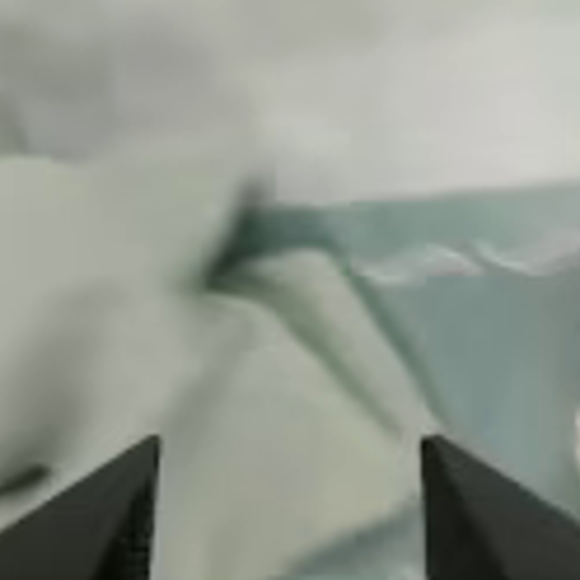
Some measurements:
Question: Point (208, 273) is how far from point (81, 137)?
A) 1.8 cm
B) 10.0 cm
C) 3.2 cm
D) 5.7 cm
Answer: D

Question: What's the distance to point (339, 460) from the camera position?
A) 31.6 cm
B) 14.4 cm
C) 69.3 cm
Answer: A

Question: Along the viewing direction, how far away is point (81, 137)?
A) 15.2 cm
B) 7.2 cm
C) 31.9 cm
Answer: C

